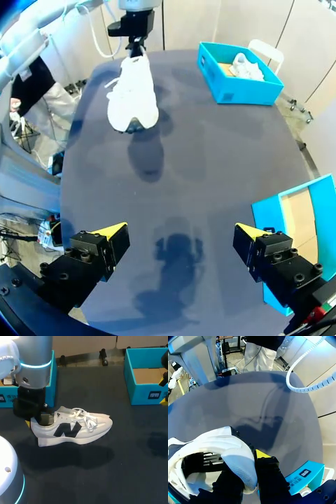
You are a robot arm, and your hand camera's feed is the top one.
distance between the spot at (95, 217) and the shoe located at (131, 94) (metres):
0.362
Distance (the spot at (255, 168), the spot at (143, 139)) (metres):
0.388
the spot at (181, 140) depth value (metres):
0.480
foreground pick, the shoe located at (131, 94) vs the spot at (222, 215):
shoe located at (131, 94)
